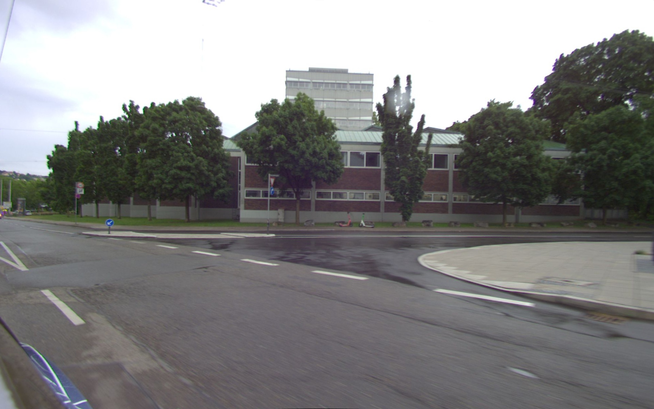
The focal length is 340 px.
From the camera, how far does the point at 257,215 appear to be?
34098 millimetres

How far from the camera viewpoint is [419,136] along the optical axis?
29.1 m

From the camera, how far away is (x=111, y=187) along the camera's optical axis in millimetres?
46052

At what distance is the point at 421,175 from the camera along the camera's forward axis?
28.6m

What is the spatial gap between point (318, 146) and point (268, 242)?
1021 cm

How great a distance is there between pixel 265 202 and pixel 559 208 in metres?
30.7

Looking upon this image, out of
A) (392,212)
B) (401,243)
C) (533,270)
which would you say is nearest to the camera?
(533,270)

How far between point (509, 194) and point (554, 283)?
23.5 metres

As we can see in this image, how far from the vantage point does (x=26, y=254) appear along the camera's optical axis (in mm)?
14086

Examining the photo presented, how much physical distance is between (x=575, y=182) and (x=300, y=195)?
81.5 feet

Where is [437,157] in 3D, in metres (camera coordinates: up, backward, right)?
(4.84, -37.45, 12.75)

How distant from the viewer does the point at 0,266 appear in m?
11.4

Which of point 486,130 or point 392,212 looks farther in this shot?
point 392,212

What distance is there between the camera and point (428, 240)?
20.7 m

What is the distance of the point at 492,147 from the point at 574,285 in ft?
78.2

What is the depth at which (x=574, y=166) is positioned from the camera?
30.3 m

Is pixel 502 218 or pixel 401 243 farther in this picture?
pixel 502 218

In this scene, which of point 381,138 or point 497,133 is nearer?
point 497,133

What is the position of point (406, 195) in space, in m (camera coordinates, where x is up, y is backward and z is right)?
(0.67, -28.97, 7.21)

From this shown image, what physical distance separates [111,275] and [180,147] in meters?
28.9

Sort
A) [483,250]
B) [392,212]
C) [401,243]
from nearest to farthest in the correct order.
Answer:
[483,250] < [401,243] < [392,212]

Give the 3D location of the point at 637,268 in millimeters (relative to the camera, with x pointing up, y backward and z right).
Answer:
(-1772, -9506, 8818)

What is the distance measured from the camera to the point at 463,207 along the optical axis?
3517 centimetres
